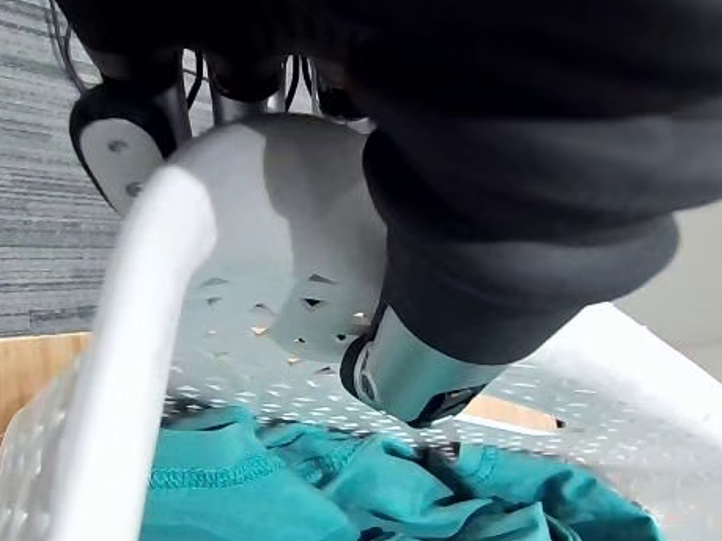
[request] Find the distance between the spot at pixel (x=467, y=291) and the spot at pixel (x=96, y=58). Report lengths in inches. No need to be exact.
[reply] Approximately 3 inches
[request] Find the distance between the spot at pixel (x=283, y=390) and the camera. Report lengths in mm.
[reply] Approximately 140 millimetres
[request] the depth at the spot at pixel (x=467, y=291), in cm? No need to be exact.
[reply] Approximately 6 centimetres
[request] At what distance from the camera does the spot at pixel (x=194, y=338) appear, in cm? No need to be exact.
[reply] Approximately 10 centimetres
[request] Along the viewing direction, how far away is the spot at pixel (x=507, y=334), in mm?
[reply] Approximately 68 millimetres
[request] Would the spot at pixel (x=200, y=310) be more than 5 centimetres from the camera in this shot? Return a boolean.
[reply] True
